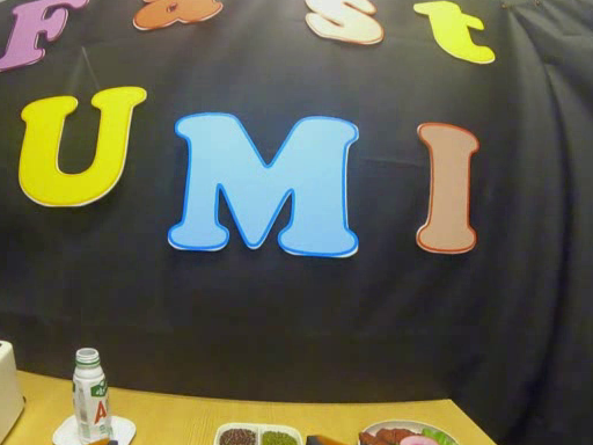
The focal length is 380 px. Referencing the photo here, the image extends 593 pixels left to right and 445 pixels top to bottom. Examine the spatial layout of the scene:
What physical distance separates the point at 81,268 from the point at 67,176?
0.666ft

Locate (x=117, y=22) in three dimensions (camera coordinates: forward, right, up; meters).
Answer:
(0.613, -0.320, 0.493)

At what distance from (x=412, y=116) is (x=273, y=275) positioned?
429mm

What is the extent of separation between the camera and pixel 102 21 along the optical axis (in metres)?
0.609

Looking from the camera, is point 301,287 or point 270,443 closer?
point 270,443

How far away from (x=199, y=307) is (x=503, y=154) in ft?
2.290

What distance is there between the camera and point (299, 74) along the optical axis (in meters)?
0.649

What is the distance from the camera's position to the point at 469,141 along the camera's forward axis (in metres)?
0.684

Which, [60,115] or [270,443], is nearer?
[270,443]

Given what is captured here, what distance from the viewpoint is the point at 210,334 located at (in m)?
0.655

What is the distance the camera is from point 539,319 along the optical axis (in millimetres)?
651

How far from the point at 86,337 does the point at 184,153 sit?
452 mm

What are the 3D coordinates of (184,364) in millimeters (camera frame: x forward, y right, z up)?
(653, -209, -308)

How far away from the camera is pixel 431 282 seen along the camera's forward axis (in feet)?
2.260

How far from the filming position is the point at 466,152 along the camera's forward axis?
684 millimetres

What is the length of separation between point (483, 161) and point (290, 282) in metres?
0.474

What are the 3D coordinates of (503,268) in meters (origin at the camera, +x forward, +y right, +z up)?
(0.694, 0.427, -0.081)

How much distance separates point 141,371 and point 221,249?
32.7 cm

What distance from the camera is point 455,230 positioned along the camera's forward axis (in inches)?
27.01

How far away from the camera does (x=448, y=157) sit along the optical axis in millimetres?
680

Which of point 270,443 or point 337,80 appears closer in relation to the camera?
point 270,443
